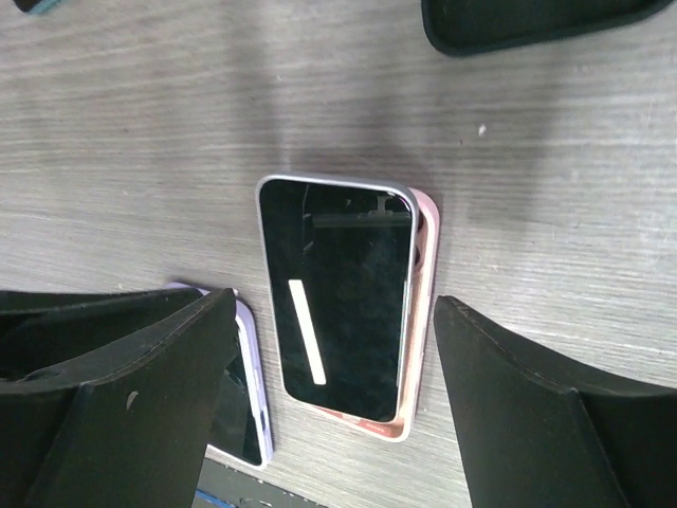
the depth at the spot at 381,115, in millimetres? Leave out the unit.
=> 175
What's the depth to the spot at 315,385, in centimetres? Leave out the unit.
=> 24
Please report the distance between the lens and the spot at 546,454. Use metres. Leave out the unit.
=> 0.07
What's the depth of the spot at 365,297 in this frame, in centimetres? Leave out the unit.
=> 19
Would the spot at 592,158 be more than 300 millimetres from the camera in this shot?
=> No
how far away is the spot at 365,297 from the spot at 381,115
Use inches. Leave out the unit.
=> 3
